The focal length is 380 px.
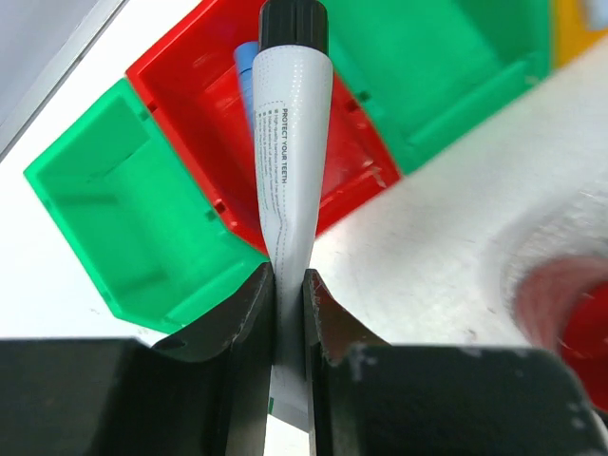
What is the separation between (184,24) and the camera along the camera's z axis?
0.25 meters

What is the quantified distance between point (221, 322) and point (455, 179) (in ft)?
0.86

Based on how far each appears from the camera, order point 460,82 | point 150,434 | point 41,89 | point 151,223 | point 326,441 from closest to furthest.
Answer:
point 150,434 → point 326,441 → point 460,82 → point 151,223 → point 41,89

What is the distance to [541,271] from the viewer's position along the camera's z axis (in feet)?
0.92

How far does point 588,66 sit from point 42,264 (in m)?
0.53

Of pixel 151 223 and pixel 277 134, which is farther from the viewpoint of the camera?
pixel 151 223

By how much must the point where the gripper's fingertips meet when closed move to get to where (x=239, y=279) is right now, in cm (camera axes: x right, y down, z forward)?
(-4.5, 2.1, 15.3)

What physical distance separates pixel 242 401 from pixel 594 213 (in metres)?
0.31

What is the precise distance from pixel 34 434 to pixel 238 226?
234 millimetres

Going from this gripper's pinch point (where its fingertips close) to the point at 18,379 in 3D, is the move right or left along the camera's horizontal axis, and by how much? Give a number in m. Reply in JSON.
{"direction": "left", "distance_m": 0.019}

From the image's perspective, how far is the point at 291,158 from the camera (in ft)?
0.43

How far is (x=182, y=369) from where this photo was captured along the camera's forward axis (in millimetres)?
44

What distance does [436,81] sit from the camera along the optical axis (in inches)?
11.47

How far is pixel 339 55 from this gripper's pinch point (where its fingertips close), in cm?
15.6

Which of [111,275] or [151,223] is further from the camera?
[151,223]

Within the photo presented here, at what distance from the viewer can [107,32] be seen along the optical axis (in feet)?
1.19

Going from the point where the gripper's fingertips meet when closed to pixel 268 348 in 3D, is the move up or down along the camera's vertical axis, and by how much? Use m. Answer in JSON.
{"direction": "down", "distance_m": 0.019}

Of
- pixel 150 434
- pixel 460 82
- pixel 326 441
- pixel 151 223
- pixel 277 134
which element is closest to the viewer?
pixel 150 434

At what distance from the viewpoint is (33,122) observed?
0.39m

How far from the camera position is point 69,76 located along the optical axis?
0.38m

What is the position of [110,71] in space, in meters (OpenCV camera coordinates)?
(-0.188, -0.157, 0.362)

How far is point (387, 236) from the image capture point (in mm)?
315

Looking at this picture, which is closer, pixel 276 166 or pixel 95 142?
pixel 276 166

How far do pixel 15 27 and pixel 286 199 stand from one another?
0.38 m

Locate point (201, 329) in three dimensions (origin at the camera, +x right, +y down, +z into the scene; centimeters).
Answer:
(-2.3, 2.2, 8.4)

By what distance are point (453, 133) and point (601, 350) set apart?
0.16m

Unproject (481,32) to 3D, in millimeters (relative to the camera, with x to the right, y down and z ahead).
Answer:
(135, -150, 278)
